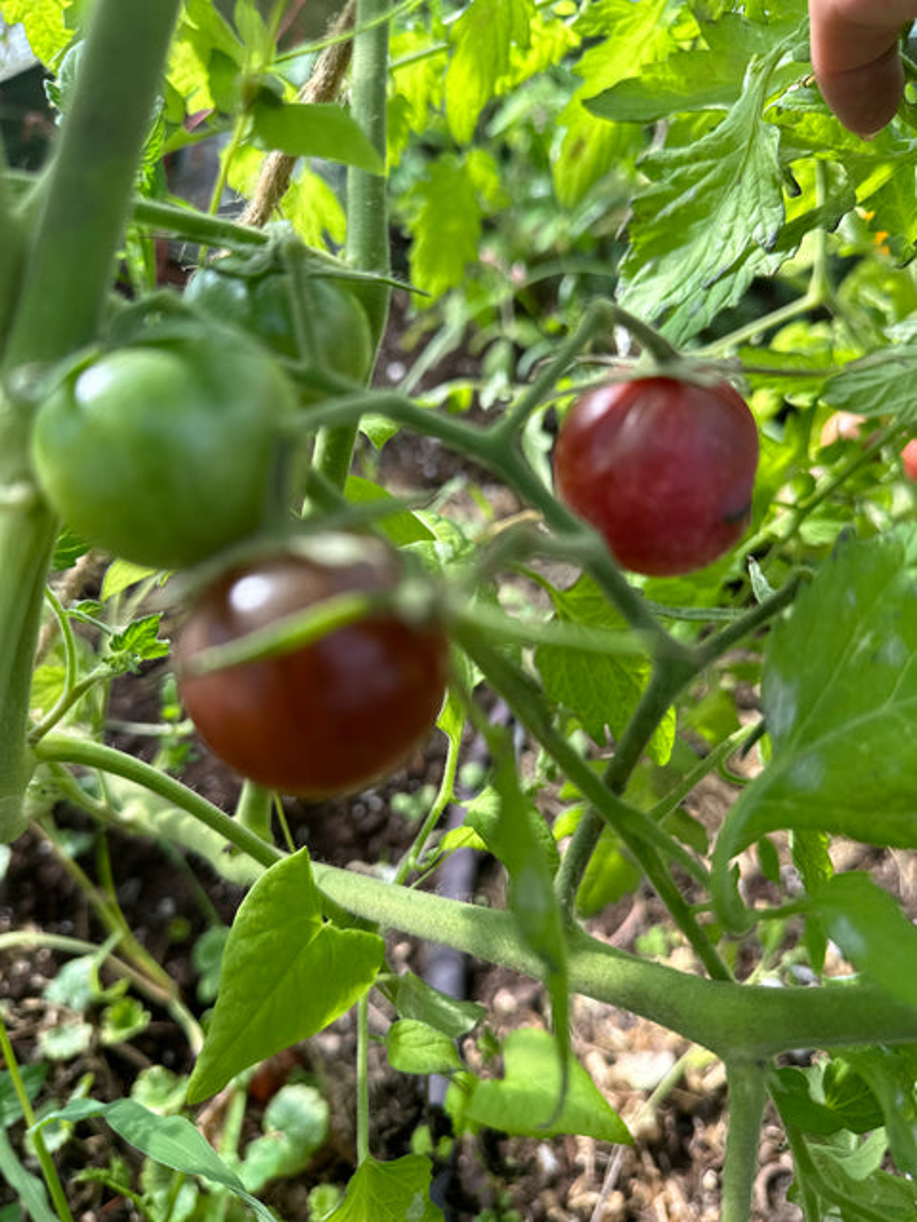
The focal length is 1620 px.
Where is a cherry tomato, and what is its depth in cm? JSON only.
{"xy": [318, 680], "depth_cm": 17.5}
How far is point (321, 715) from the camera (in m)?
0.17
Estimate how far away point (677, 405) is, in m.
0.24
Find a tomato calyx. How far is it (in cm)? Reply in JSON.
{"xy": [318, 615], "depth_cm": 16.0}
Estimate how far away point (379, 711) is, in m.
0.18
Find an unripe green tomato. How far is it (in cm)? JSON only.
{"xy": [165, 447], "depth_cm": 17.2}
